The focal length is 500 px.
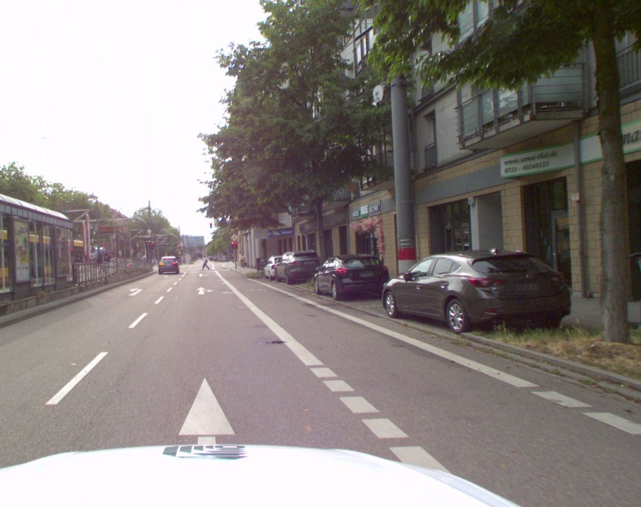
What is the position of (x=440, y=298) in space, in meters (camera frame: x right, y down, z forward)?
(2.09, 0.84, 10.30)

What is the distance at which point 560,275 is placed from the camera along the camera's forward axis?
31.7 feet

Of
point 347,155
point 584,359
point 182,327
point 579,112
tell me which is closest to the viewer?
point 584,359

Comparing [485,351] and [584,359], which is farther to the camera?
[485,351]

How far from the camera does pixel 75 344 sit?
796 cm

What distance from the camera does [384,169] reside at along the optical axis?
2127cm

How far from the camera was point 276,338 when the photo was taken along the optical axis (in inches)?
361

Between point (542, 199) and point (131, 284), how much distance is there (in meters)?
20.3

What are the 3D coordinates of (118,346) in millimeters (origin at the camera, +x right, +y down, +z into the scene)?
(-3421, 1569, 7962)

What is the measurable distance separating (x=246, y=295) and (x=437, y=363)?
1303 cm

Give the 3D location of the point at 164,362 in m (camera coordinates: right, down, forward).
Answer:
(-2.15, 1.49, 6.59)

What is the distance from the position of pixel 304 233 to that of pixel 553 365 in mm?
38021

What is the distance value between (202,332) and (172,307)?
5.54 m

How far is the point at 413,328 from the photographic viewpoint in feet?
34.9

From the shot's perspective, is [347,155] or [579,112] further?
[347,155]

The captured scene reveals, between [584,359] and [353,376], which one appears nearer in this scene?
[353,376]

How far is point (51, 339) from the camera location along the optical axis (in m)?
8.48

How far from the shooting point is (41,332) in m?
9.42

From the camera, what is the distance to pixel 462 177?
18927 millimetres

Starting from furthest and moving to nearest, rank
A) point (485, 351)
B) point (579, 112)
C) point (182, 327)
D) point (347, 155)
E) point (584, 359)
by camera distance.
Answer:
point (347, 155)
point (579, 112)
point (182, 327)
point (485, 351)
point (584, 359)

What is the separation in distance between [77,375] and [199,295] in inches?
536

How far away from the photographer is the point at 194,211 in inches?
1421

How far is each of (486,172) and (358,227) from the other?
503 inches
